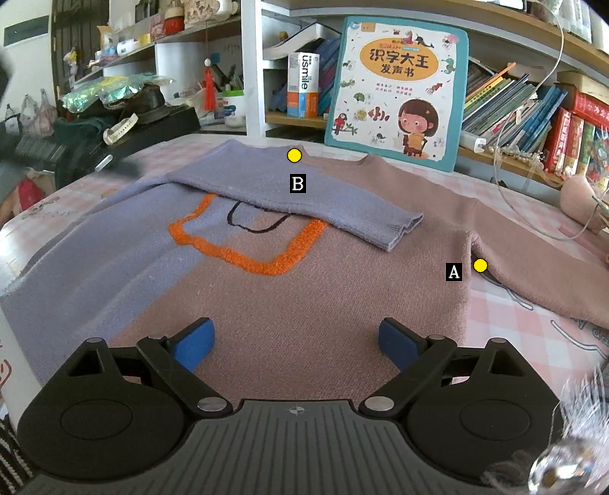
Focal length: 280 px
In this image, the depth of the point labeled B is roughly 40.5 centimeters.
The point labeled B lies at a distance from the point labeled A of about 29.8 centimeters.
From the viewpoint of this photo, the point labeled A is 21.0 centimeters away.
